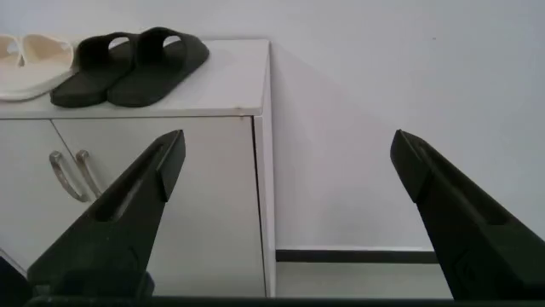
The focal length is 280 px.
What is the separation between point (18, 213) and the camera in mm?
526

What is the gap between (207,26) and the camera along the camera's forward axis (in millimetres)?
639

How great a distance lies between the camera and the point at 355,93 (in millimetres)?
761

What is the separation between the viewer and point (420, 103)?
0.790 meters

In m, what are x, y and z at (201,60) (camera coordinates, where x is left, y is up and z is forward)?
(0.129, 0.170, 0.515)

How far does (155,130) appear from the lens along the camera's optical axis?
41.1 centimetres

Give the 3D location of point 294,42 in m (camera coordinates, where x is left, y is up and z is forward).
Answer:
(-0.055, 0.264, 0.669)

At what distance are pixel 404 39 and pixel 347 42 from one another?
0.138 m

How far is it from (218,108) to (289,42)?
1.158 feet

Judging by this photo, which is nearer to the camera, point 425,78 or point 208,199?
point 208,199

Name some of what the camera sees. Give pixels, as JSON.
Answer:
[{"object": "dark baseboard", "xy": [358, 253]}]

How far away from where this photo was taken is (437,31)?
0.665m

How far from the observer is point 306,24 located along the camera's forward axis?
0.644 m

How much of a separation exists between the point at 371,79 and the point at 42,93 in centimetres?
70.0

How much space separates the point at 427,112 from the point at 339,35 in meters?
0.365

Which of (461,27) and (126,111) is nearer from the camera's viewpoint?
(126,111)

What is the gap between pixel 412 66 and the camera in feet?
2.362

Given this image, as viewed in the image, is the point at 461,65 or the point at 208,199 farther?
the point at 461,65
